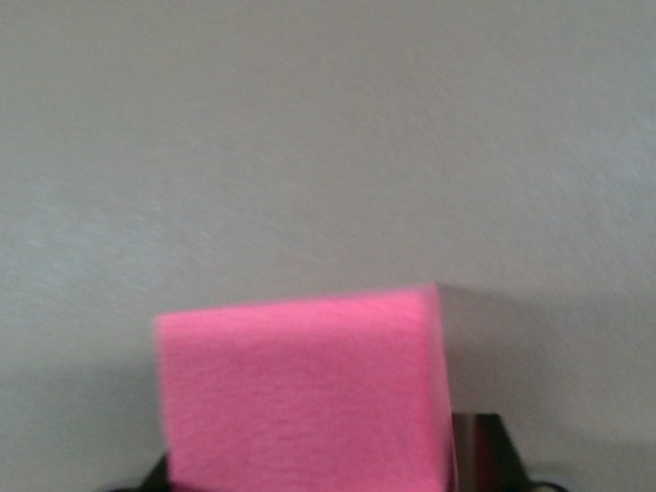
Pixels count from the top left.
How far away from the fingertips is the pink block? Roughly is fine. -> About 2 inches
